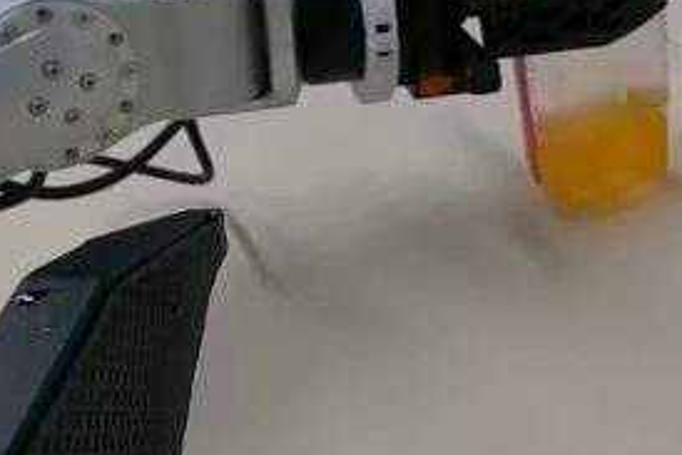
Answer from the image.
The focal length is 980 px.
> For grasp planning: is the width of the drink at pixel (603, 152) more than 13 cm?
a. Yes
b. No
b
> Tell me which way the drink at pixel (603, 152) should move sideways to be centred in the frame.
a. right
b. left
b
